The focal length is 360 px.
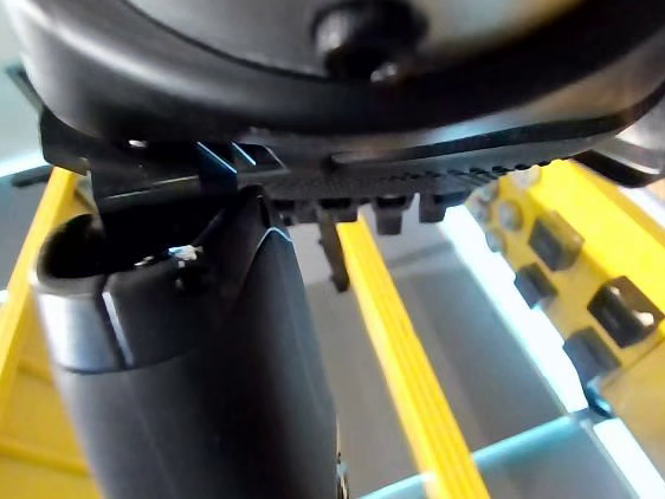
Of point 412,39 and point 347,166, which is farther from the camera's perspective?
point 347,166

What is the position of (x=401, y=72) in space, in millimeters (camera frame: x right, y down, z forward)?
(11, -27, 54)

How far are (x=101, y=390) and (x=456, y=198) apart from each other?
0.286 ft

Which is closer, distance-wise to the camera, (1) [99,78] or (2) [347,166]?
(1) [99,78]

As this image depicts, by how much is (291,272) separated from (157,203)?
29 millimetres

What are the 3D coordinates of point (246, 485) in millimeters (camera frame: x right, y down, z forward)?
(-14, 40, 60)

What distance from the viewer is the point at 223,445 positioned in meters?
0.056

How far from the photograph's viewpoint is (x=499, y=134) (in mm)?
66

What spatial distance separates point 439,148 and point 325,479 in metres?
0.073

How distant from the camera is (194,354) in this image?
5.1 cm

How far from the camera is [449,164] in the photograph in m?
0.076

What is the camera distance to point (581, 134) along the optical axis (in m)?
0.070

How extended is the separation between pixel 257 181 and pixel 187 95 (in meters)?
0.027

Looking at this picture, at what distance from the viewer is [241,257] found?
0.060m

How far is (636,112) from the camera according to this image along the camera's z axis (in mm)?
69

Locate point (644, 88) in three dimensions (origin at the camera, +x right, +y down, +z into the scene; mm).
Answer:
(54, -28, 62)

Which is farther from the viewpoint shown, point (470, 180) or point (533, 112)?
point (470, 180)

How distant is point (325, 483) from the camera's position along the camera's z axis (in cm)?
7.7

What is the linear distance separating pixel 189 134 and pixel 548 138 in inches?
2.64

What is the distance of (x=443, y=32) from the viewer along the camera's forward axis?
0.162ft

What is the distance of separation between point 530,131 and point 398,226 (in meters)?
0.048
